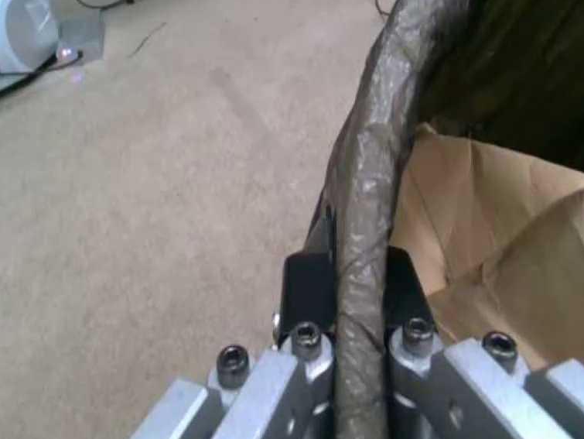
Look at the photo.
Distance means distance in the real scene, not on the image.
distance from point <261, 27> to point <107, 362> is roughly 99.3 cm
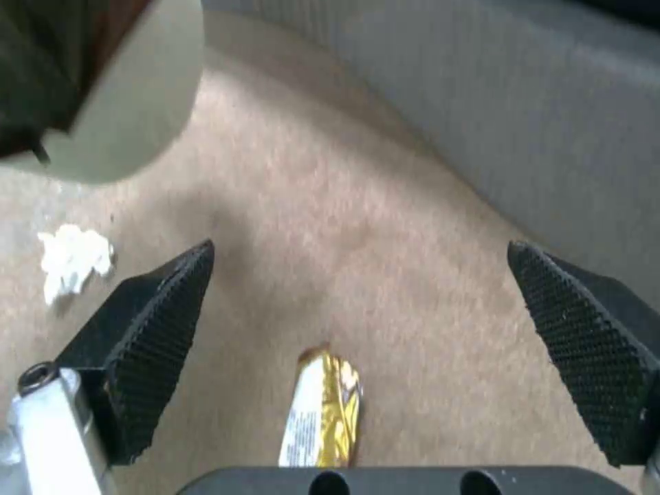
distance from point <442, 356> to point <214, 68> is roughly 60.7 cm
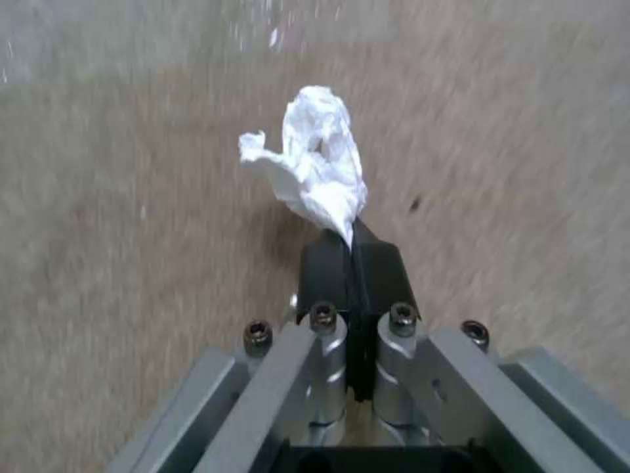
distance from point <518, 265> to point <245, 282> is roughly 12.4 cm
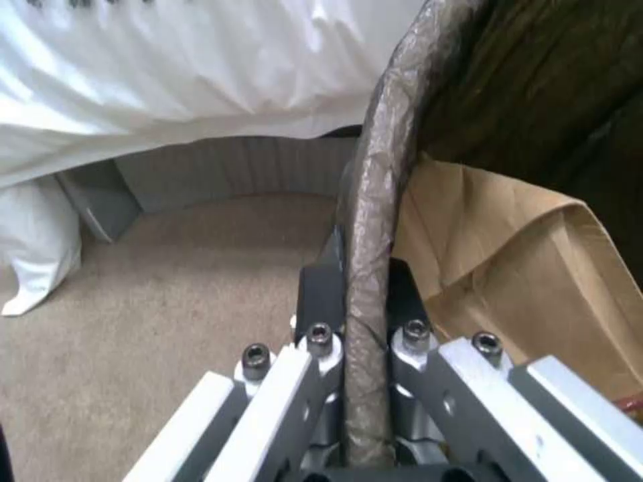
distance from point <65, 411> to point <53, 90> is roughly 39.0 cm
